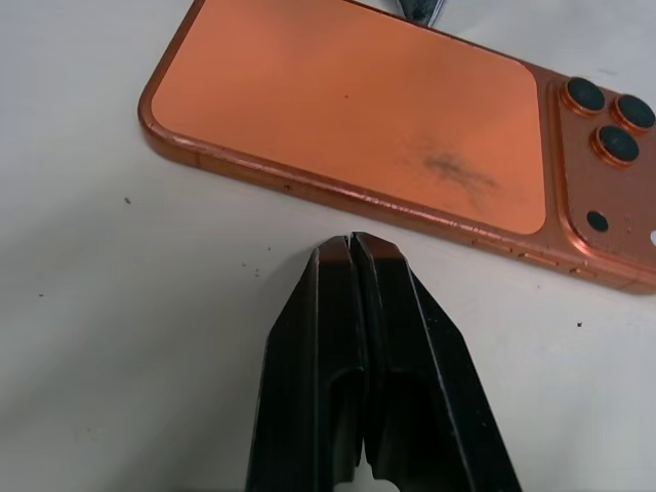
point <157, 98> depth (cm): 10.2
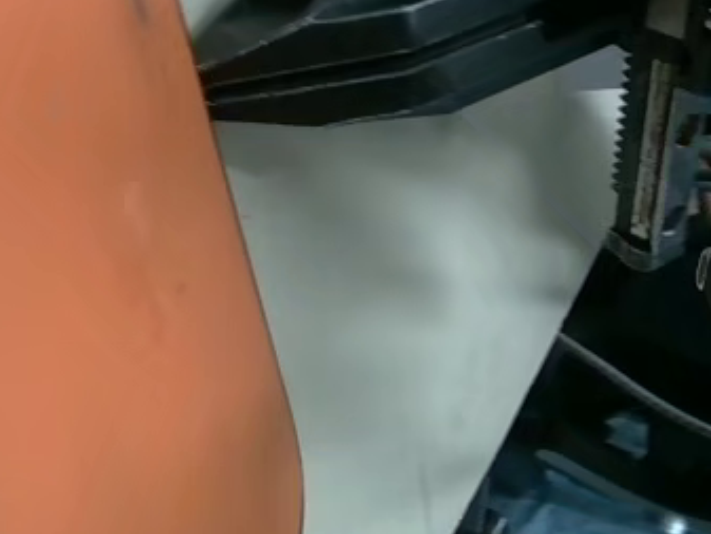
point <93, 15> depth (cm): 6.7
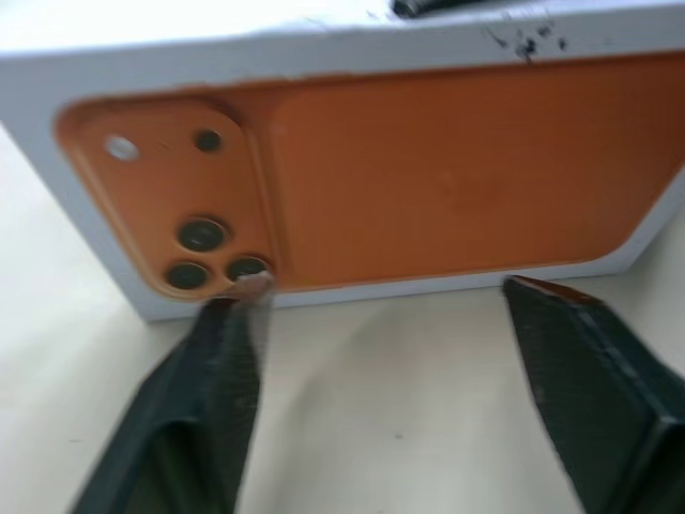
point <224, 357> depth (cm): 6.6
